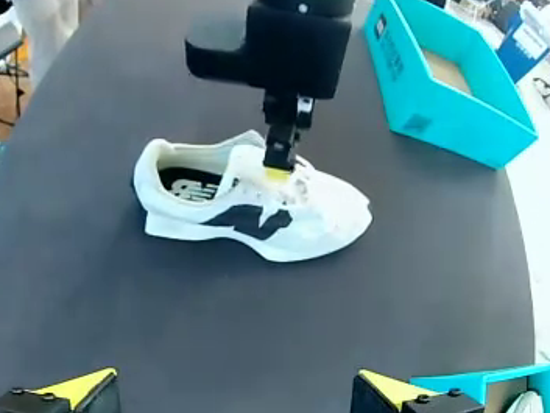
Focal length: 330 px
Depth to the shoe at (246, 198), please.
13.2 inches from the camera.
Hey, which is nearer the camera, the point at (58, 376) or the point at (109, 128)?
The point at (58, 376) is closer to the camera.
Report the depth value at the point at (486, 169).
Maybe 23.5 inches.
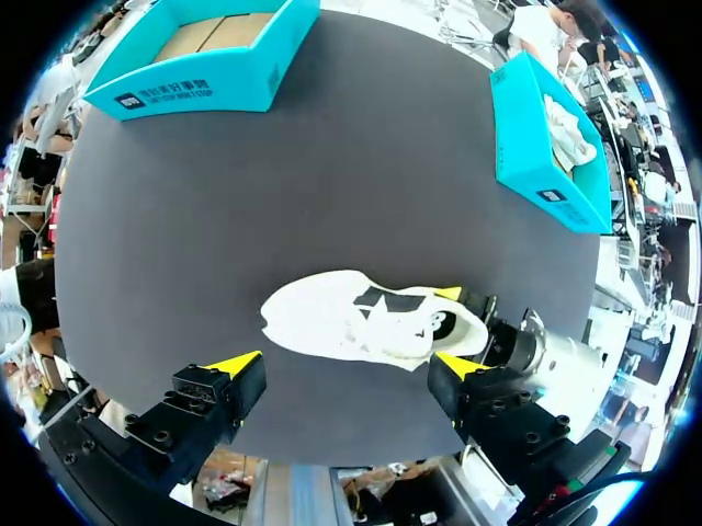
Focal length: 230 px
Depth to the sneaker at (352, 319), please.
10.0 inches from the camera.
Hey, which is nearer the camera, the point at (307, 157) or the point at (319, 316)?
The point at (319, 316) is closer to the camera.
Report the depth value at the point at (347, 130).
Maybe 11.9 inches.
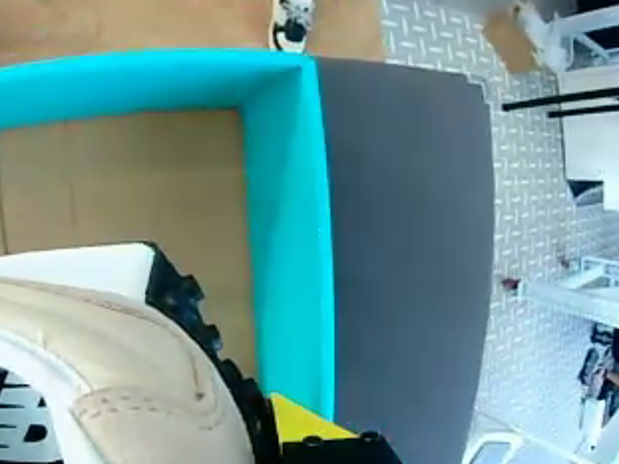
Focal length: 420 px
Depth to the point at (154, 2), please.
38.3 inches from the camera.
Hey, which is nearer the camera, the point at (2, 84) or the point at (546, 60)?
The point at (2, 84) is closer to the camera.
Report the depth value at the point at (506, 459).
Maybe 47.5 inches.
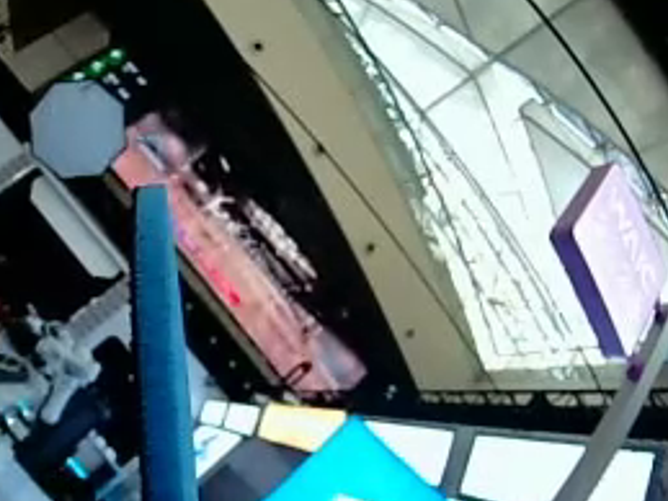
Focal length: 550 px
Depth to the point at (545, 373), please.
203.9 inches from the camera.
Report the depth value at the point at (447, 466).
Maybe 151.6 inches.
